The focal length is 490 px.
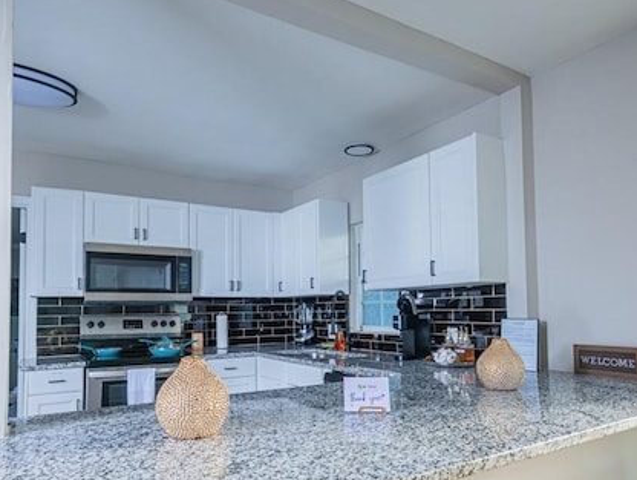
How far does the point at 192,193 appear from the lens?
185 inches

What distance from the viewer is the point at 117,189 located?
4.38 metres

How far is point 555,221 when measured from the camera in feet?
8.00

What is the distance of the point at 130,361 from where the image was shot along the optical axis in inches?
143

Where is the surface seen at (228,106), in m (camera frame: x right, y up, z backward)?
(-0.52, 0.79, -3.15)

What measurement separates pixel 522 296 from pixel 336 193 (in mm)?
2223

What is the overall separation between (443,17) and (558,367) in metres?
1.74

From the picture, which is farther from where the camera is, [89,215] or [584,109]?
[89,215]

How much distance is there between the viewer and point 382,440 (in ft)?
3.75

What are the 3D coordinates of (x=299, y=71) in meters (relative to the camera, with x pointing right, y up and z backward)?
(-0.09, 0.87, -2.70)

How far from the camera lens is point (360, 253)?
409cm

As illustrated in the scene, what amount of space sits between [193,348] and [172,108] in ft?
6.99

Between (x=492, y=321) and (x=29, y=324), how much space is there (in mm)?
3414

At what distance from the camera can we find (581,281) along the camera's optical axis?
2260 millimetres

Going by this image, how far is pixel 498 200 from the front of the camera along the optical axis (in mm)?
2634

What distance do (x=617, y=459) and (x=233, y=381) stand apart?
2.90 metres

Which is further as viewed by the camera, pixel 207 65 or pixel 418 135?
pixel 418 135

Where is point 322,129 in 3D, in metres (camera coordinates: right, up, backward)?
(0.04, 0.74, -3.47)

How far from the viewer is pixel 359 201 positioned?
4.09 metres

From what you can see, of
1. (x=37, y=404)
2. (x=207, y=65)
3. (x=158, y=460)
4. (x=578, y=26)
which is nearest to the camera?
(x=158, y=460)

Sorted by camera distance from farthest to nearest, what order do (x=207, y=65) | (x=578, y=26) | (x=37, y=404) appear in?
(x=37, y=404) → (x=207, y=65) → (x=578, y=26)

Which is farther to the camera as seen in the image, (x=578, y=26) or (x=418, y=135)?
(x=418, y=135)

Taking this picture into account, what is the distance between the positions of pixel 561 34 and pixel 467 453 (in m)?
2.02
